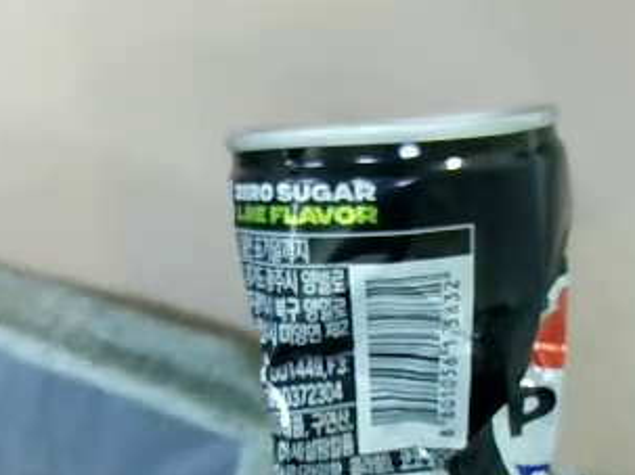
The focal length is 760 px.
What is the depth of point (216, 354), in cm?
30.5
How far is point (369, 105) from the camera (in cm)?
31.5
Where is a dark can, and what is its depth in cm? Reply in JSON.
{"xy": [405, 241], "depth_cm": 10.0}
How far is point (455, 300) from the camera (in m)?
0.104
